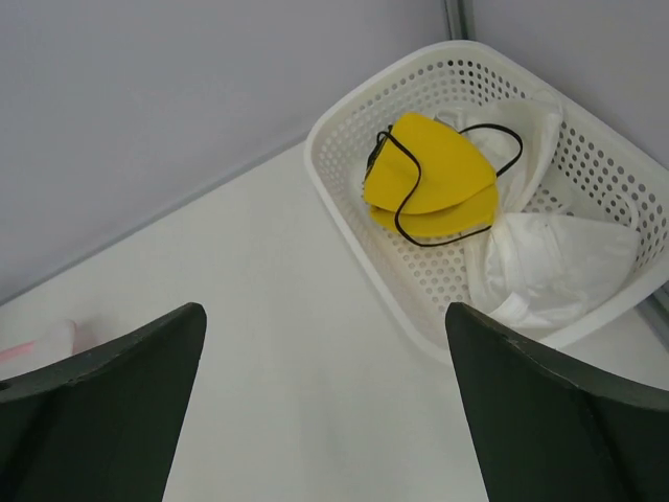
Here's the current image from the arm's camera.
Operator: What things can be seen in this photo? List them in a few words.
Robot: White basket, yellow item with black cord, white crumpled items, black gripper fingers, pink and white item at the left edge
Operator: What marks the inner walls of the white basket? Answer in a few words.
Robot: Rows of small holes
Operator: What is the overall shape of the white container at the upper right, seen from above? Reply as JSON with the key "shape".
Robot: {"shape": "rounded rectangle"}
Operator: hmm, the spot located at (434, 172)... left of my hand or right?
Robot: Right
